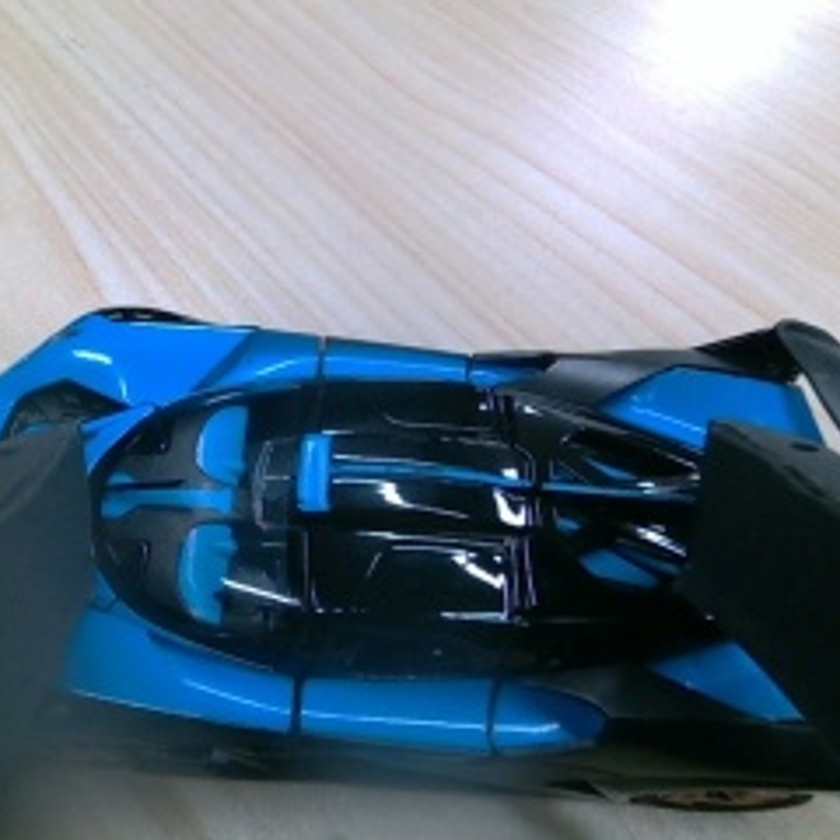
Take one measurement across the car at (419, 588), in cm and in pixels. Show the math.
Actual size ≈ 6.1 cm
Opposite edges: (416, 776), (425, 353)
Apparent size = sqrt((425 - 416)^2 + (776 - 353)^2) = 423 px
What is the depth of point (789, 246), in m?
0.18
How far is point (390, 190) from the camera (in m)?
0.18
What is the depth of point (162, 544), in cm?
10.4
